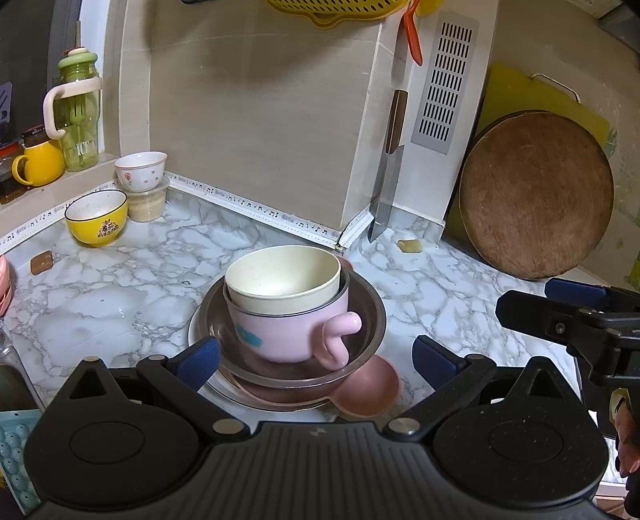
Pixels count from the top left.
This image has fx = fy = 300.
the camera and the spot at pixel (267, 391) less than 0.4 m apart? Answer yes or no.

Yes.

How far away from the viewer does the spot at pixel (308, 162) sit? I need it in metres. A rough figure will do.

0.43 m.

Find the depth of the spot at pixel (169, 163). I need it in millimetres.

573 mm.

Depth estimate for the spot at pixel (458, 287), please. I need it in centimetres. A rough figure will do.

53 cm.

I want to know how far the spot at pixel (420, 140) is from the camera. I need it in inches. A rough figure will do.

22 in.

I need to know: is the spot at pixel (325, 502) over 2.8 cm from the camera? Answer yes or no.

Yes.

